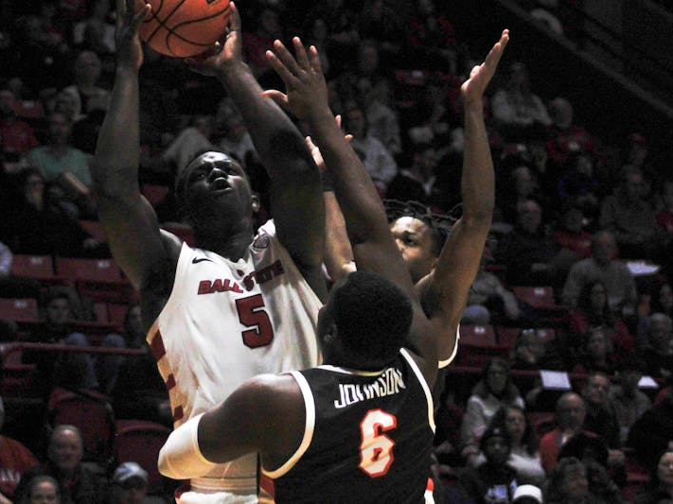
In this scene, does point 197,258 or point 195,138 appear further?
point 195,138

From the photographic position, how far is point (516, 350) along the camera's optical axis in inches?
636

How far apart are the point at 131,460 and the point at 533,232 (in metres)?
7.17

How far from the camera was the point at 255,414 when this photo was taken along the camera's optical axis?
187 inches

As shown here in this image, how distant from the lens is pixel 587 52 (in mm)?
26385

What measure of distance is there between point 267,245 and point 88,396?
6697 millimetres

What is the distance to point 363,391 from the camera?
5.00m

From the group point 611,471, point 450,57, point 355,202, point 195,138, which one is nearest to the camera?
point 355,202

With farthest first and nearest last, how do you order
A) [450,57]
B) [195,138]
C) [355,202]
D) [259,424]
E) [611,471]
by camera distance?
[450,57] > [195,138] > [611,471] > [355,202] > [259,424]

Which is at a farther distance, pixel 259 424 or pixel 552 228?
pixel 552 228

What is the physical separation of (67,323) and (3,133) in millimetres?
3870

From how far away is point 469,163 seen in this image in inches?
237

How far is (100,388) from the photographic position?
1349 centimetres

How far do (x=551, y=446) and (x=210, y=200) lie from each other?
8.51 m

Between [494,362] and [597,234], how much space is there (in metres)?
4.30

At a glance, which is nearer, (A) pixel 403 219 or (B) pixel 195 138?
(A) pixel 403 219

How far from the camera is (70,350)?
13050 mm

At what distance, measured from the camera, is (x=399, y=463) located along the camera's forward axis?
5093mm

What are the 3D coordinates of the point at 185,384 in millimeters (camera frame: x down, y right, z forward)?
(380, -431, 5892)

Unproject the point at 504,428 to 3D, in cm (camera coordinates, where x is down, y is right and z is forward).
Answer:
(118, 112, 1371)

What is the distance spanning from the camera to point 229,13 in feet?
21.0

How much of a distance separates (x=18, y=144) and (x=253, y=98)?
11.5 metres

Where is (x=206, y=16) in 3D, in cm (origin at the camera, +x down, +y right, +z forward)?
(-71, -39, 619)
